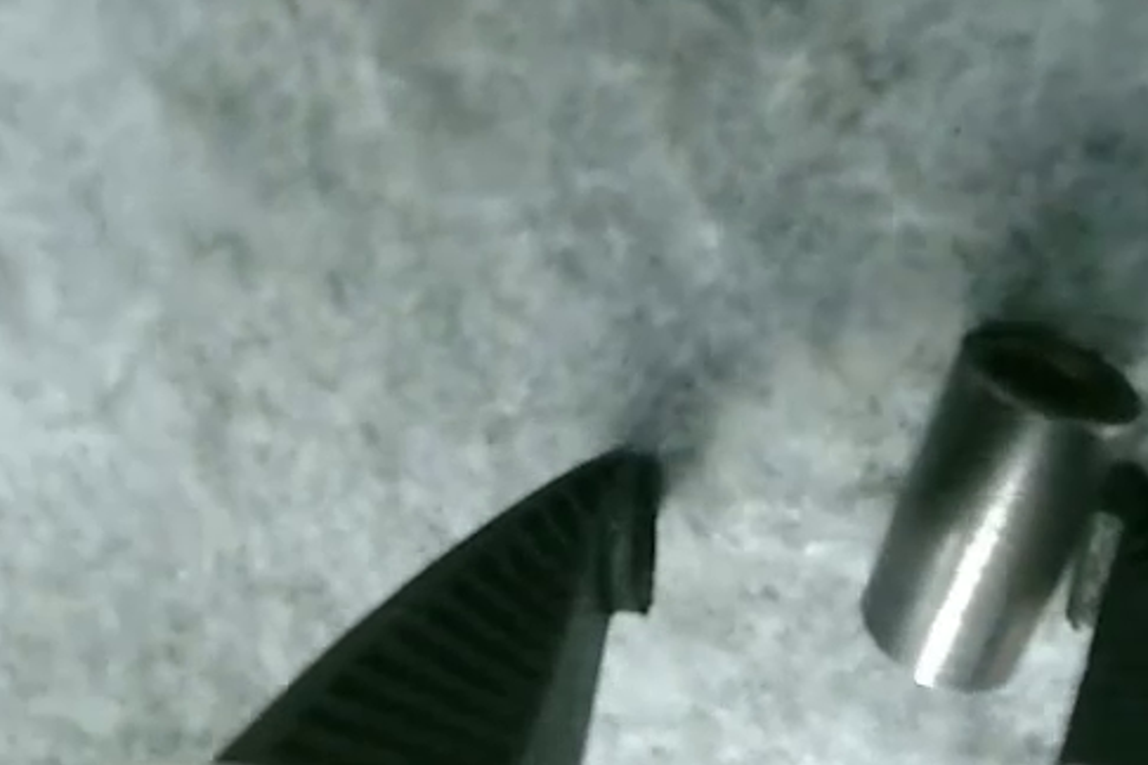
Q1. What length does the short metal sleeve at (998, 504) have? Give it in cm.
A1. 3.5 cm.

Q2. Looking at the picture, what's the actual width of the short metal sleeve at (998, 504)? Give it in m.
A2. 0.018 m.

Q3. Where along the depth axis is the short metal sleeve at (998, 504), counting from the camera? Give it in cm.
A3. 9.7 cm.

